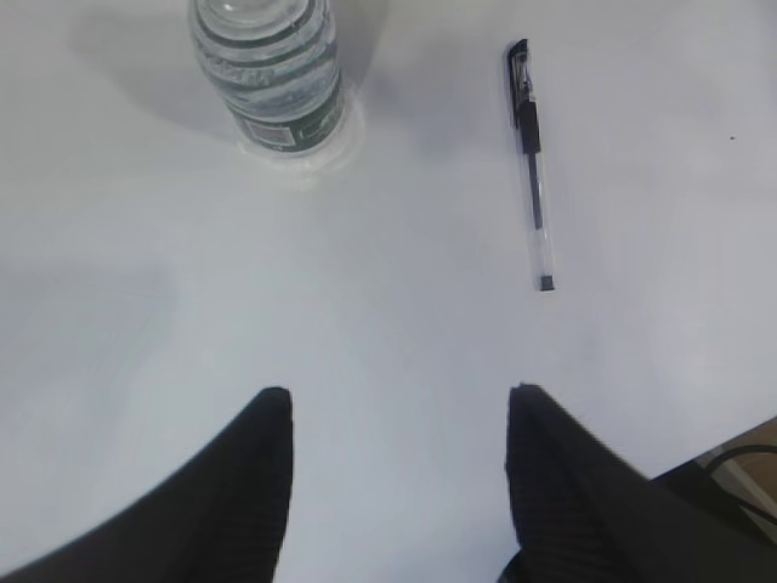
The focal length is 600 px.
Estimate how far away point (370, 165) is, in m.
0.349
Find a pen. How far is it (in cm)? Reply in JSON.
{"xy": [522, 91], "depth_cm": 35.3}
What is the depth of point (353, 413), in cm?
34.0
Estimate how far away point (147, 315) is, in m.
0.335
